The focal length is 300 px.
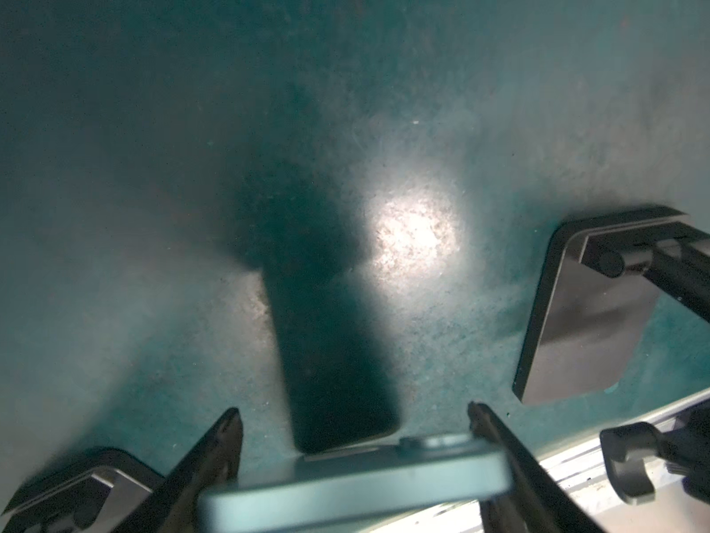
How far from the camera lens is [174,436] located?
6.24 inches

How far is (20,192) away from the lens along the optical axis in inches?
3.74

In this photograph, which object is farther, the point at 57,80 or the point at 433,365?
the point at 433,365

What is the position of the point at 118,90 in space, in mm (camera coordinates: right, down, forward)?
(-72, -50, 88)

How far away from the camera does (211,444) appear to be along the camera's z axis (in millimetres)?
76

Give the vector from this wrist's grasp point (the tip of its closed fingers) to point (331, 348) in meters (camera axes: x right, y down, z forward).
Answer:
(-0.011, -0.010, 0.053)

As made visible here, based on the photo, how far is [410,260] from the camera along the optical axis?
0.441ft

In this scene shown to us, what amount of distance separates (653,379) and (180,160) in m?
0.319

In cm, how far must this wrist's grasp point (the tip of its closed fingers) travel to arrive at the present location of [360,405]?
8.1

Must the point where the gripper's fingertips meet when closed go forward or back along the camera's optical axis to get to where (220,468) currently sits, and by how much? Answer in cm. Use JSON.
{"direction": "back", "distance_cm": 1.7}

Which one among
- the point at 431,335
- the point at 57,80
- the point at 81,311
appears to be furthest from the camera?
the point at 431,335

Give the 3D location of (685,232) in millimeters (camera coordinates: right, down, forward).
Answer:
(147, -14, 134)

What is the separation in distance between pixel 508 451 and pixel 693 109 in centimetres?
15.8

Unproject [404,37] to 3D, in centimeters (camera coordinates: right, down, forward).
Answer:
(1.6, -7.0, 9.5)

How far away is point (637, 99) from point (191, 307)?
7.87 inches

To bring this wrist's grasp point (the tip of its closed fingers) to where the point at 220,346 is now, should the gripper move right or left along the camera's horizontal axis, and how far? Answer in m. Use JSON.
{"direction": "left", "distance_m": 0.060}

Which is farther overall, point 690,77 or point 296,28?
point 690,77

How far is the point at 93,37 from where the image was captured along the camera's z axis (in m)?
0.081

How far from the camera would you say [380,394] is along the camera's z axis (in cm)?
17.2

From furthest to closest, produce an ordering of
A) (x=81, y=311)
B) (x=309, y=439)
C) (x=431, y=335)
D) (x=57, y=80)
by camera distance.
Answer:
(x=309, y=439) → (x=431, y=335) → (x=81, y=311) → (x=57, y=80)

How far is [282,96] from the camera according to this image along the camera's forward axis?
97 mm

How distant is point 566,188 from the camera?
0.134 m

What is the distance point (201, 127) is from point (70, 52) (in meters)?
0.036

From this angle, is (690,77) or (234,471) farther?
(690,77)

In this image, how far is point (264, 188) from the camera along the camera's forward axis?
4.29 inches

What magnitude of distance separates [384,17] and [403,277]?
0.300 feet

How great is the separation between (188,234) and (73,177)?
3.7cm
